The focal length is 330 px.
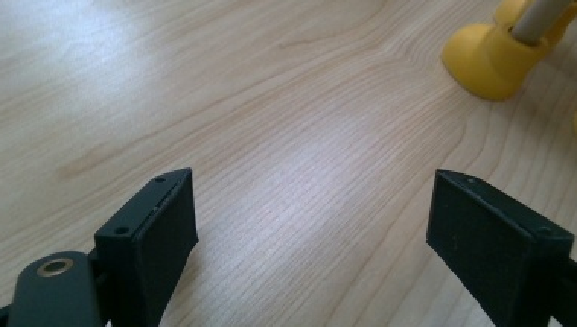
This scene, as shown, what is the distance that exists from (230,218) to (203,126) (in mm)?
44

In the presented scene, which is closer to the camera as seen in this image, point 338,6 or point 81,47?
point 81,47

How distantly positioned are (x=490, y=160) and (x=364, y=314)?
0.10m

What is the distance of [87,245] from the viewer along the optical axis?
10.7cm

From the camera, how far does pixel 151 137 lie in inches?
5.25

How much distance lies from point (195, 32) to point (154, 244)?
135 millimetres

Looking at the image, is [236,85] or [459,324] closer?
[459,324]

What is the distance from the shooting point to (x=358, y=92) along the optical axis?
0.16 meters

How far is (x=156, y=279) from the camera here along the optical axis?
70 millimetres

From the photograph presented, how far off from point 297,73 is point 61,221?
0.12m

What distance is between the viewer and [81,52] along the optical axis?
6.04 inches

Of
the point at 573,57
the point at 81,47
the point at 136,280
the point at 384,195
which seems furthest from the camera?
the point at 573,57

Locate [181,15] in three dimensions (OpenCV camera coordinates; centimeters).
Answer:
(-5.8, -8.0, 17.8)

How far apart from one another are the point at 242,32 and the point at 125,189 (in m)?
0.10

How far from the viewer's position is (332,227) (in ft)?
0.40

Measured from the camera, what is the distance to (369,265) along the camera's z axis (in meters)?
0.12

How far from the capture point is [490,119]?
0.17 meters

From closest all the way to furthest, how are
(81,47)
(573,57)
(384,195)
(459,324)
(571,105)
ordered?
(459,324), (384,195), (81,47), (571,105), (573,57)

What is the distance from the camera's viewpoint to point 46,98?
13.7 centimetres

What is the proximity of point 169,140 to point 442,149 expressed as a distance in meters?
0.12

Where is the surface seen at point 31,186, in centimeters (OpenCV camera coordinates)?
(-9.2, 0.8, 11.5)

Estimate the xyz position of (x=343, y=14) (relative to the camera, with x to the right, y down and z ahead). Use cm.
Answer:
(3.3, -8.9, 20.0)

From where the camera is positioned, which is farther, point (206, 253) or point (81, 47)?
point (81, 47)
